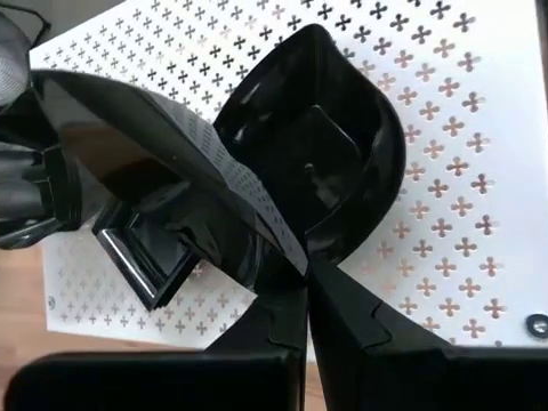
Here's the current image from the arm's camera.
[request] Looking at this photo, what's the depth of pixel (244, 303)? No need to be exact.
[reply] The estimated depth of pixel (244, 303) from the camera is 192mm.
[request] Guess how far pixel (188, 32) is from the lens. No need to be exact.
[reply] Seen from the camera, pixel (188, 32) lies at a depth of 209mm.
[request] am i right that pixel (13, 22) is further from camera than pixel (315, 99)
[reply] yep
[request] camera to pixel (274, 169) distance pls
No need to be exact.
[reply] Seen from the camera, pixel (274, 169) lies at a depth of 164mm.
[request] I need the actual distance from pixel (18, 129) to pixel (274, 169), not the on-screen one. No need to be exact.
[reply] Straight-line distance, pixel (18, 129) to pixel (274, 169): 190mm.
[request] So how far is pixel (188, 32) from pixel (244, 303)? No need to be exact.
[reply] Pixel (244, 303) lies at a distance from pixel (188, 32) of about 154mm.
